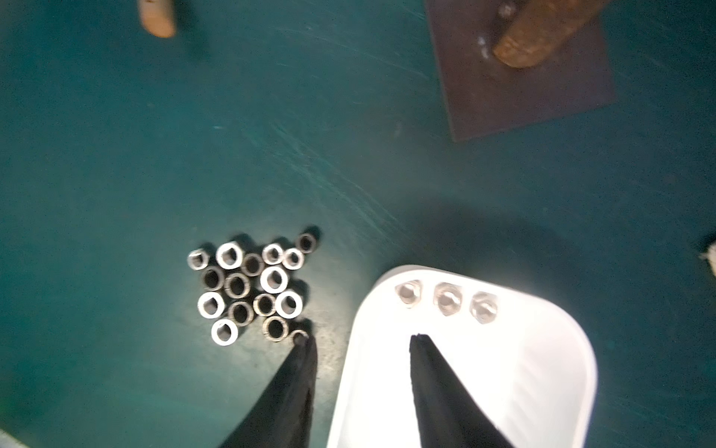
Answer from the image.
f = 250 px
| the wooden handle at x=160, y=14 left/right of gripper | Left. |
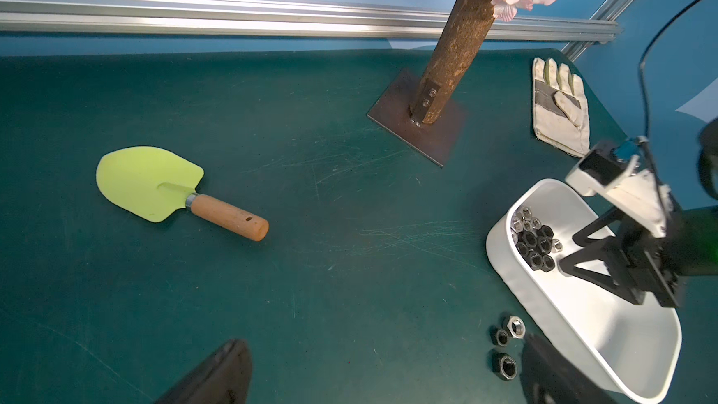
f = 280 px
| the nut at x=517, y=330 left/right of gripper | Right. |
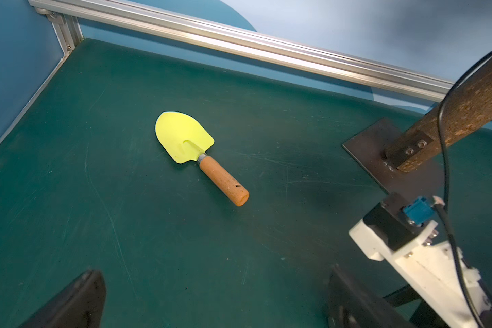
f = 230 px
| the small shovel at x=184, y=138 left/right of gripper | Left. |
